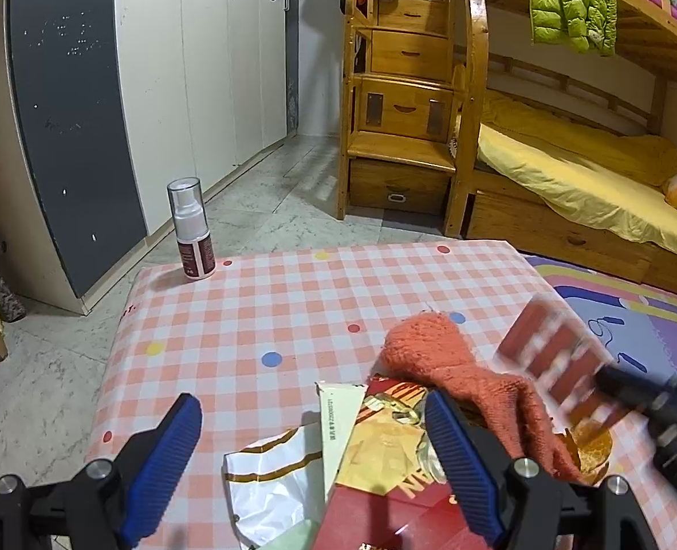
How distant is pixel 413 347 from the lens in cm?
21.3

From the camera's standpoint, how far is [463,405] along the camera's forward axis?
0.166 meters

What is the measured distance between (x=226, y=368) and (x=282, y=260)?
145 millimetres

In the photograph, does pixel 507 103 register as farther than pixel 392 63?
Yes

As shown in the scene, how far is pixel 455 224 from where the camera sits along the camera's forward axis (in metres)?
1.293

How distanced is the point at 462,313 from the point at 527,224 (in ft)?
3.661

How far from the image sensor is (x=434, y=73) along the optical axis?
1582 mm

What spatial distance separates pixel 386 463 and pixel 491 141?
1.259 m

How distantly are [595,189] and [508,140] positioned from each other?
0.397m

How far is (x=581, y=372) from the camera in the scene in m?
0.160

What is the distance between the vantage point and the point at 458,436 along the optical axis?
7.8cm

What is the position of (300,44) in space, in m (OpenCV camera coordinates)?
(-0.239, -1.715, 2.199)

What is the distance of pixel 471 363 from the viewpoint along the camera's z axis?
8.27 inches

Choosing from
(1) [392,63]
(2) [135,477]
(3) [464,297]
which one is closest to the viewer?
(2) [135,477]

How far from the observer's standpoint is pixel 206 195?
1477 millimetres

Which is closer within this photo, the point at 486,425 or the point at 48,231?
the point at 486,425

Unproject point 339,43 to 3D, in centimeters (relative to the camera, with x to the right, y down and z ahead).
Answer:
(3.8, -169.2, 217.0)

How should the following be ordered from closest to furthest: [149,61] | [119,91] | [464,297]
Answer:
[464,297]
[119,91]
[149,61]

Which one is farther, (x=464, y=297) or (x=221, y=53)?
(x=221, y=53)

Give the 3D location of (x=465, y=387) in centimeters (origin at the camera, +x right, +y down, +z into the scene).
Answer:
(6.8, 5.7, 17.0)

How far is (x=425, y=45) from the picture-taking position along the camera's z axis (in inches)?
59.38

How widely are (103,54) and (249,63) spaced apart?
102.0 cm

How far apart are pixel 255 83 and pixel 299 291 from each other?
180.1cm
